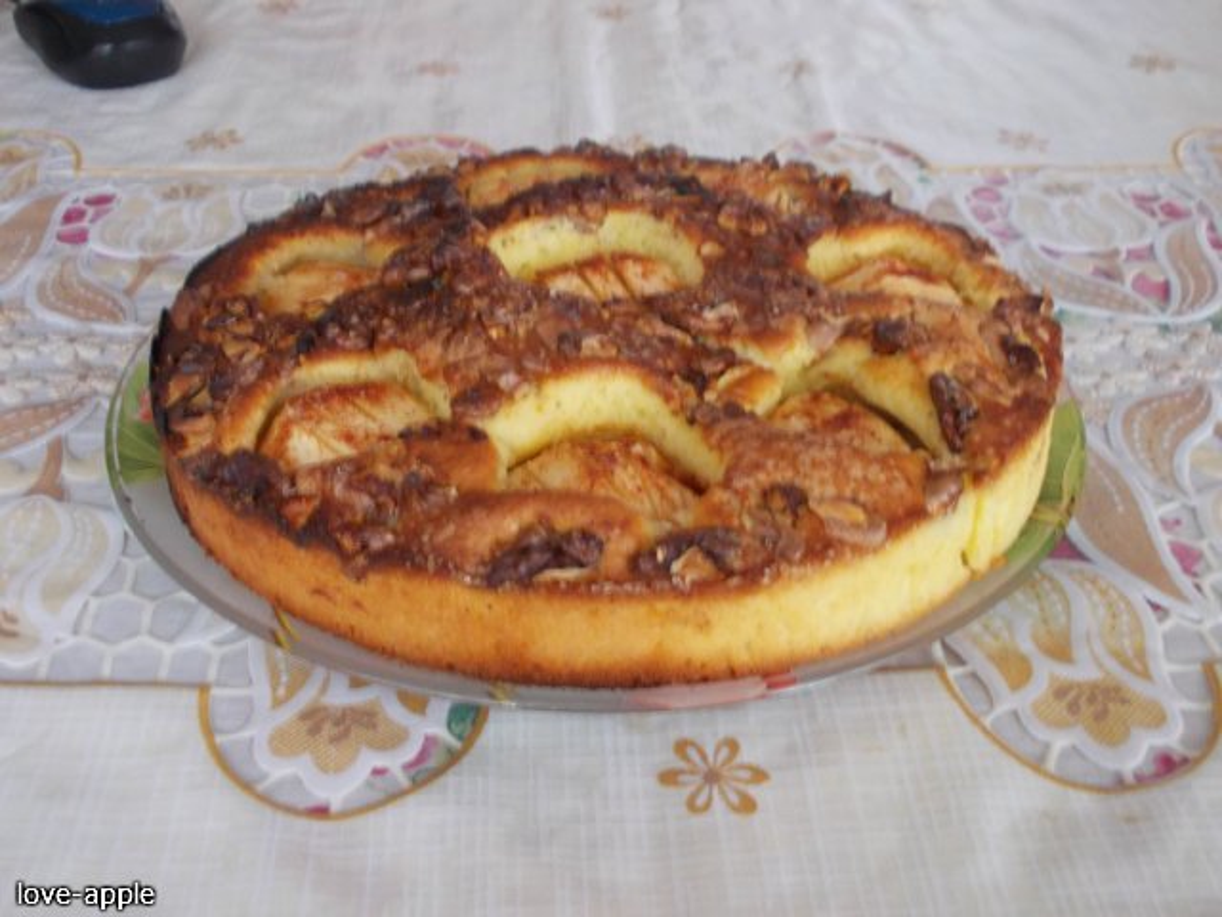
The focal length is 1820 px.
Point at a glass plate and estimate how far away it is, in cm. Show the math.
Position in the image: (358, 661)
Edge pixels: (151, 554), (1007, 593)
Span in the image = sqrt((1007 - 151)^2 + (593 - 554)^2) = 857 px
Actual span: about 25.1 cm
Depth = focal length * actual span / span in the image = 1820 * 25.1 / 857 = 53.3 cm
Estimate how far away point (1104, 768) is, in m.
0.526
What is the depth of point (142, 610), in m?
0.567
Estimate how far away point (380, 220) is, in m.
0.626
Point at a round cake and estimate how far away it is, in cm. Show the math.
Position in the image: (602, 411)
Edge pixels: (159, 411), (1045, 419)
Span in the image = sqrt((1045 - 159)^2 + (419 - 411)^2) = 886 px
Actual span: about 26.4 cm
Depth = focal length * actual span / span in the image = 1820 * 26.4 / 886 = 54.2 cm
